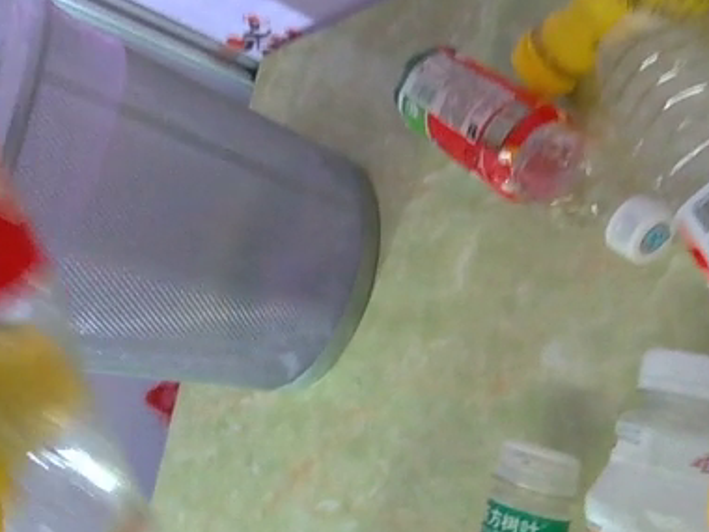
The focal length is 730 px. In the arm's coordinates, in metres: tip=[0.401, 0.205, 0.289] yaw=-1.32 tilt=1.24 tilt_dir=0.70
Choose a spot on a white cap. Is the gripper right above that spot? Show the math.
White cap: at (680, 374)
Spot straight below the gripper: right of the picture
Error right in the picture ≈ -0.065 m
Error up in the picture ≈ 0.081 m
Picture right, in the arm's axes = (cos(yaw), sin(yaw)) = (cos(-1.32), sin(-1.32)) = (0.248, -0.969)
Picture up, in the arm's axes = (-sin(yaw), cos(yaw)) = (0.969, 0.248)
Move = error right · picture right + error up · picture up = -0.065 · (0.248, -0.969) + 0.081 · (0.969, 0.248) = (0.062, 0.083) m
New position = tip + move = (0.401, 0.205) + (0.062, 0.083) = (0.463, 0.288) m
Distance to move = √(0.062² + 0.083²) = 0.104 m
Lined up (within 0.02 m)? 0.104 ≥ 0.02, so no
